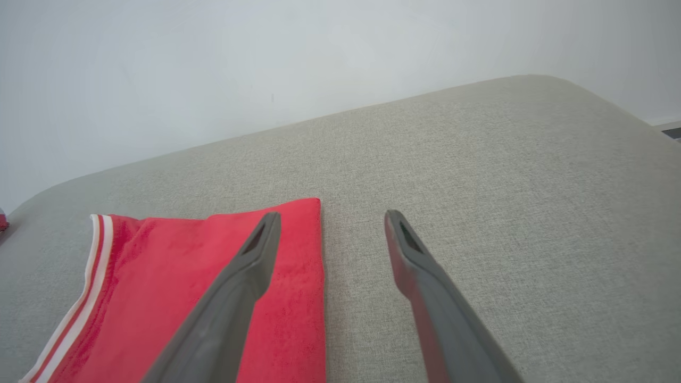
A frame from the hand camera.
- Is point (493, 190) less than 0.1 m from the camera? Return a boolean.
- false
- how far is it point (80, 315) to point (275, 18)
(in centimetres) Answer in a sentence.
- The real-world distance between point (80, 315) and point (275, 18) is approximately 49.9 cm.
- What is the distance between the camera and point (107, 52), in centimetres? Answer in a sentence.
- From the lens, point (107, 52) is about 47.2 cm away.
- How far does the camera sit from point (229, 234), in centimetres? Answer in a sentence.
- Along the camera's viewing axis, point (229, 234) is 22.1 cm out.
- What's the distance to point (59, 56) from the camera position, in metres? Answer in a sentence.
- Point (59, 56) lies at roughly 0.468 m from the camera.
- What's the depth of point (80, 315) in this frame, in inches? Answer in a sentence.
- The camera sees point (80, 315) at a depth of 7.6 in.
